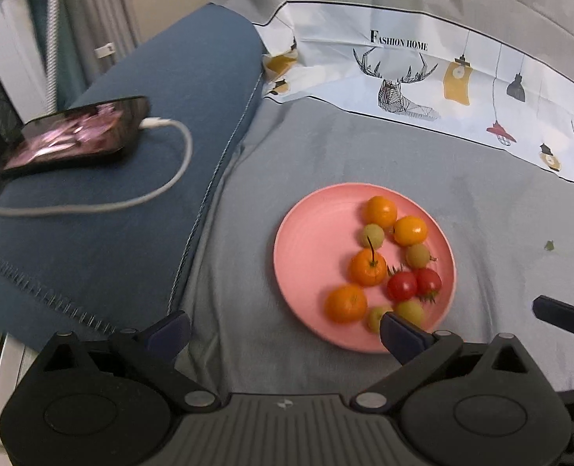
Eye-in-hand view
Say how far the blue cushion at x=138, y=178 is from the phone at x=79, y=131. approx. 7.5 cm
Say how far the spot at x=325, y=214 is from the spot at x=366, y=177. approx. 9.9 cm
Say how far the spot at x=456, y=319 is from the spot at x=231, y=372. approx. 24.0 cm
Say how far the spot at x=97, y=132 is from the spot at x=55, y=322. approx. 14.7 cm
Which one is closer to the lens, the spot at x=325, y=214 or the spot at x=231, y=372, in this image? the spot at x=231, y=372
Identify the one closer to the camera: the blue cushion at x=138, y=178 or the spot at x=366, y=177. the blue cushion at x=138, y=178
quick check: the spot at x=456, y=319 or the phone at x=79, y=131 closer to cam? the phone at x=79, y=131
Say the depth of the spot at x=55, y=322. approx. 13.5 cm
